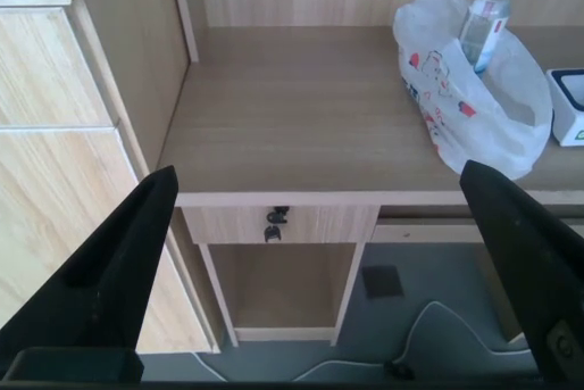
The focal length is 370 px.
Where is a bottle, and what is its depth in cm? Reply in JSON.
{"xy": [489, 14], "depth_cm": 50.9}
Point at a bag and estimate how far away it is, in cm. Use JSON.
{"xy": [489, 113], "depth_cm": 44.2}
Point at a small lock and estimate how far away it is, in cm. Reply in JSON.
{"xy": [272, 234], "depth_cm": 56.0}
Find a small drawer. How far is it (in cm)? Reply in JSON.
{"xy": [332, 224], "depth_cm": 57.4}
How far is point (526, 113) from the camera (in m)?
0.47
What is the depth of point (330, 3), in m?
0.75
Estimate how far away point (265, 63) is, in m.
0.69
